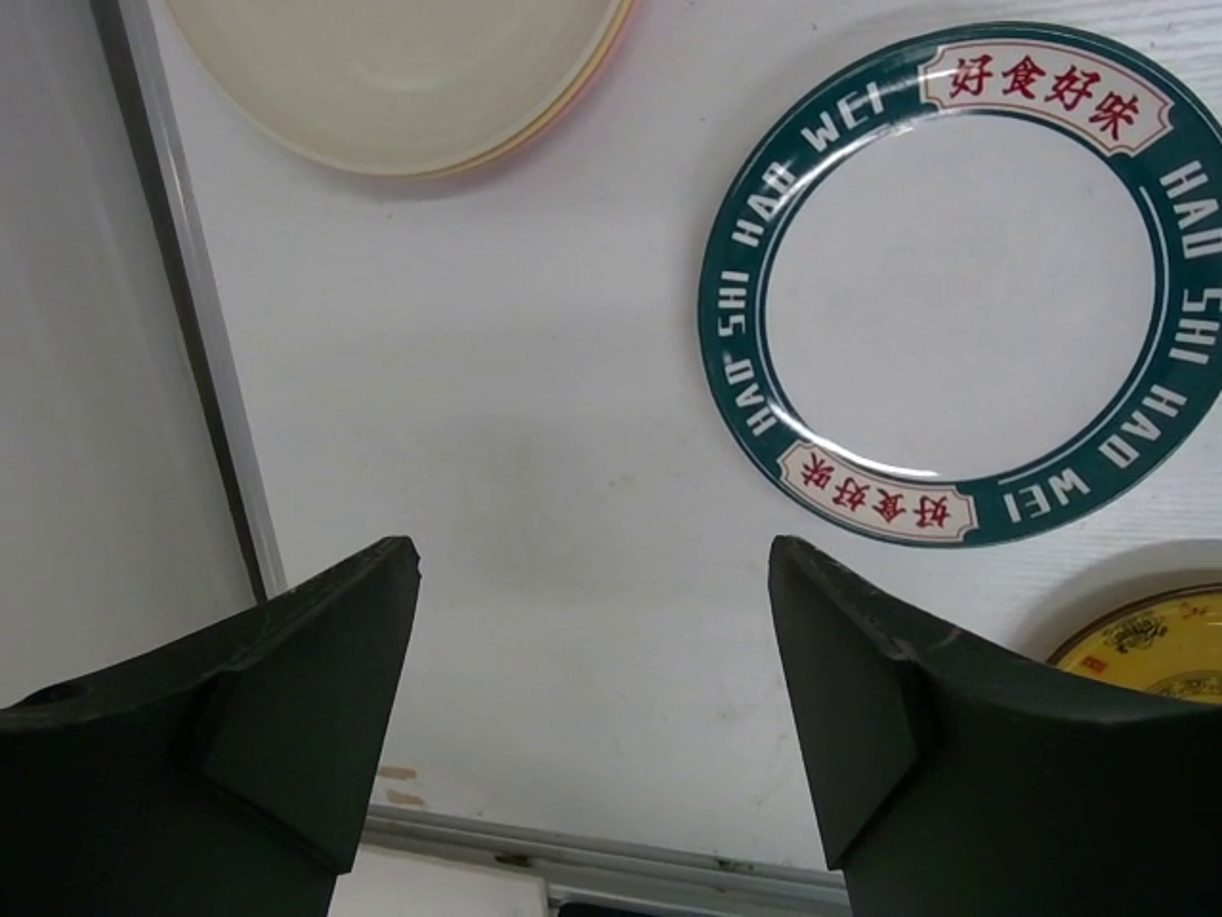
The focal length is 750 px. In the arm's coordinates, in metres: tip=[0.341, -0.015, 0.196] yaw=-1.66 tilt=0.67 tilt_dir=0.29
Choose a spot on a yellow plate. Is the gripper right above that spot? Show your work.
Yellow plate: at (1159, 644)
Where the gripper would land: (715, 405)
Offset right in the image ≈ 0.178 m
Offset up in the image ≈ -0.092 m
Image right, in the arm's axes = (cos(yaw), sin(yaw)) = (cos(-1.66), sin(-1.66)) = (-0.089, -0.996)
Image up, in the arm's axes = (-sin(yaw), cos(yaw)) = (0.996, -0.089)
Move = offset right × image right + offset up × image up = 0.178 × (-0.089, -0.996) + (-0.092) × (0.996, -0.089) = (-0.107, -0.169) m
Target = tip + move = (0.341, -0.015) + (-0.107, -0.169) = (0.234, -0.184) m
Distance to move = √((-0.107)² + (-0.169)²) = 0.200 m
Lined up (within 0.02 m)? 0.200 ≥ 0.02, so no
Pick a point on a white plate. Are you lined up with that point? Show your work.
White plate: at (384, 86)
Where the gripper would land: (715, 405)
Offset right in the image ≈ -0.133 m
Offset up in the image ≈ 0.123 m
Image right, in the arm's axes = (cos(yaw), sin(yaw)) = (cos(-1.66), sin(-1.66)) = (-0.089, -0.996)
Image up, in the arm's axes = (-sin(yaw), cos(yaw)) = (0.996, -0.089)
Move = offset right × image right + offset up × image up = -0.133 × (-0.089, -0.996) + 0.123 × (0.996, -0.089) = (0.134, 0.122) m
Target = tip + move = (0.341, -0.015) + (0.134, 0.122) = (0.475, 0.107) m
Distance to move = √(0.134² + 0.122²) = 0.181 m
Lined up (within 0.02 m)? 0.181 ≥ 0.02, so no
